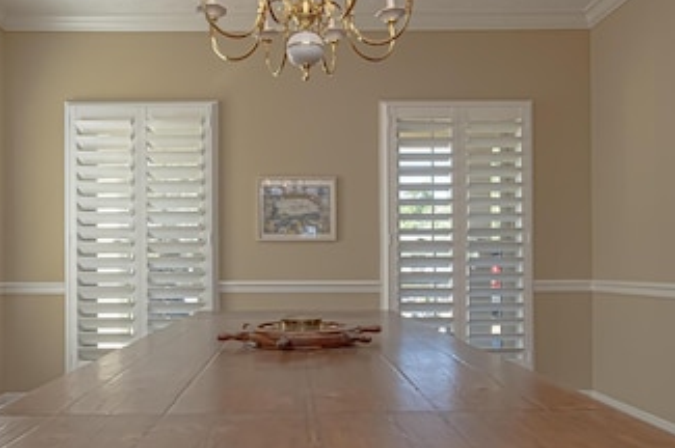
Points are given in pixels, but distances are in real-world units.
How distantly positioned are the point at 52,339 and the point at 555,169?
365 centimetres

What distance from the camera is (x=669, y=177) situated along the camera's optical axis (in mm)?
4096

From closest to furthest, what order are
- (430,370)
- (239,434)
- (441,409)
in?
(239,434) → (441,409) → (430,370)

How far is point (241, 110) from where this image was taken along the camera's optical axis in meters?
4.87

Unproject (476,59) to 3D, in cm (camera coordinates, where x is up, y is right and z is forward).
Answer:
(112, 94, 501)

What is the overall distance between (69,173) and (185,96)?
0.94m

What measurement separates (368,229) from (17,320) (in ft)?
8.21

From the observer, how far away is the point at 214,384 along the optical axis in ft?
4.53

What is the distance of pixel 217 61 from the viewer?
486 centimetres

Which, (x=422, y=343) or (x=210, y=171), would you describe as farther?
(x=210, y=171)

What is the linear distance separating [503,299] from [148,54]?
2939mm

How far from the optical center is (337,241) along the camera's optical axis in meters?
4.89

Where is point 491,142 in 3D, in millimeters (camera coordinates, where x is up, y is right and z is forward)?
(550, 1035, 4958)

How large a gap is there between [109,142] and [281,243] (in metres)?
1.35

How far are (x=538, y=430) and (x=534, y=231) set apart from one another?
4.06 meters

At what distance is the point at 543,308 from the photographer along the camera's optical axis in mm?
4955

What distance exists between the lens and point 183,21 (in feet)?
15.8

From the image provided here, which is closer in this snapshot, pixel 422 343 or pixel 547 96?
pixel 422 343

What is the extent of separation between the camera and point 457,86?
498 centimetres

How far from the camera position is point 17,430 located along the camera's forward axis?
101 cm

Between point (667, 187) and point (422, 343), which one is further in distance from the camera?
point (667, 187)

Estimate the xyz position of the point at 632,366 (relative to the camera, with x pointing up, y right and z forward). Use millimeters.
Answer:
(-884, 1811, 4476)

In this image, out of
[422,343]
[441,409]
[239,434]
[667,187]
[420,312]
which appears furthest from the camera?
[420,312]
